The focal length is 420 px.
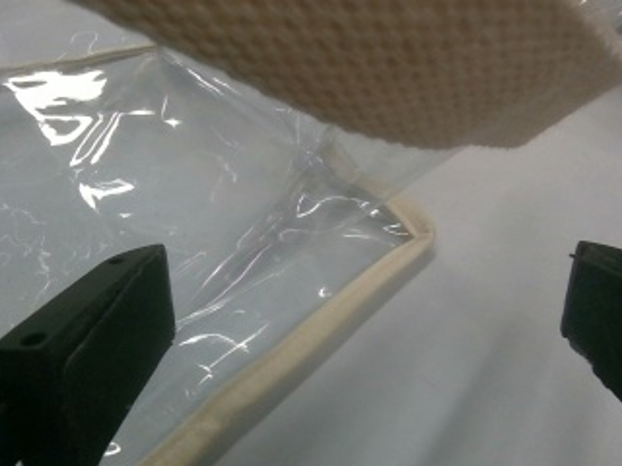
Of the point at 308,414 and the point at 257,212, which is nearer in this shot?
the point at 308,414

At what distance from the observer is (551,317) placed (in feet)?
0.534

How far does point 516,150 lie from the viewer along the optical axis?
23.9 cm

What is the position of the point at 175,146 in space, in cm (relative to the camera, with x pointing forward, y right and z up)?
(21.9, -6.9, 4.5)

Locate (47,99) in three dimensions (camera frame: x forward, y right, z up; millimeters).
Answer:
(240, -148, 75)

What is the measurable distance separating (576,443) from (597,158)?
17.9 centimetres

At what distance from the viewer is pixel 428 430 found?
130mm

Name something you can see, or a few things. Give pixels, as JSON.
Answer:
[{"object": "clear plastic bag", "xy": [107, 195]}]

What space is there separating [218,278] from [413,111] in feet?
0.412

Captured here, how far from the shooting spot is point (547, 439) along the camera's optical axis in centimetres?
13.1

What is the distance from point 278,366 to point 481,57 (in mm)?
108

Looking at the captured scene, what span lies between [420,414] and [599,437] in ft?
0.192

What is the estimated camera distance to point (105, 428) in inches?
2.61

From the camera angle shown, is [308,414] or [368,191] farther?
[368,191]

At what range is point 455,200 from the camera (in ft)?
0.676

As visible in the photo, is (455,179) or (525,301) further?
(455,179)

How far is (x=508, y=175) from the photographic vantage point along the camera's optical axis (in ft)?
0.732

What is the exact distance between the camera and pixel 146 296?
7.9cm
